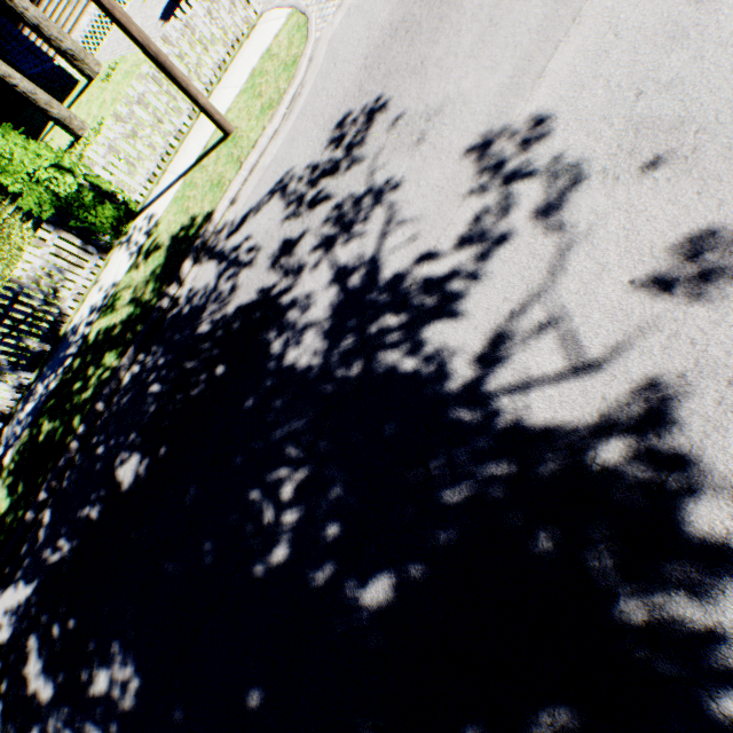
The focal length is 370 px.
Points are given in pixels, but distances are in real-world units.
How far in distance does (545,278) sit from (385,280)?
1.65 metres

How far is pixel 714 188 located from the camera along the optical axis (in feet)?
9.09

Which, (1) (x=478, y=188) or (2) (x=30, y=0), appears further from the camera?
(2) (x=30, y=0)

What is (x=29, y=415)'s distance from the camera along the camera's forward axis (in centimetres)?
786

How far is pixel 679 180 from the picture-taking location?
2910mm

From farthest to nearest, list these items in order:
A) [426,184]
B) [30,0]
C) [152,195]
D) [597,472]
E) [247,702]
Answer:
1. [30,0]
2. [152,195]
3. [426,184]
4. [247,702]
5. [597,472]

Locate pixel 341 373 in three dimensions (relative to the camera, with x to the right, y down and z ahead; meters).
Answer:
(-0.27, 0.08, 4.01)

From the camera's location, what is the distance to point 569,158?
345 centimetres

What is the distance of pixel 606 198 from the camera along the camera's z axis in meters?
3.16

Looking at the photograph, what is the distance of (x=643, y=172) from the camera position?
3072 mm

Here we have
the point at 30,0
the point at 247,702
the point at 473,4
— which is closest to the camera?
the point at 247,702

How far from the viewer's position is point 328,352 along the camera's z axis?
166 inches

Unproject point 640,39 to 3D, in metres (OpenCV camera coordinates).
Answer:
(2.59, -3.09, 3.47)

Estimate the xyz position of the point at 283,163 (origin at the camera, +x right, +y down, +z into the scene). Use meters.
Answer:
(-1.38, -3.37, 6.07)

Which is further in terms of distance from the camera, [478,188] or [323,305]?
[323,305]

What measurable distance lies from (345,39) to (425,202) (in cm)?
439

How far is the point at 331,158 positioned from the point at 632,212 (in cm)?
404

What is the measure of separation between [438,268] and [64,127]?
17.6m

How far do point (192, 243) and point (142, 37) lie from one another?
3076mm

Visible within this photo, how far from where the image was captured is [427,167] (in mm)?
4344

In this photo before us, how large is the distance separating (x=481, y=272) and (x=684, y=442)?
2.06 m

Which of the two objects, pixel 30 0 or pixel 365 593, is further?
pixel 30 0

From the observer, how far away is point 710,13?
126 inches
